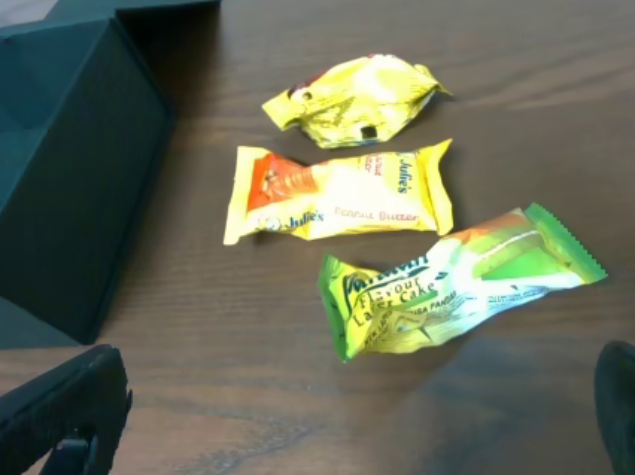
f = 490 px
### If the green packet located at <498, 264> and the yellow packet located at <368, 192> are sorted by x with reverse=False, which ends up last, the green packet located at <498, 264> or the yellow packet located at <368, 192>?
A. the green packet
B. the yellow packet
A

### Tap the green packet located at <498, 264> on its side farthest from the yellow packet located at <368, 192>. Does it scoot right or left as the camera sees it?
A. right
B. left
B

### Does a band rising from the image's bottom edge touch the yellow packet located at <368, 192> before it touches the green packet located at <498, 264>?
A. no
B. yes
A

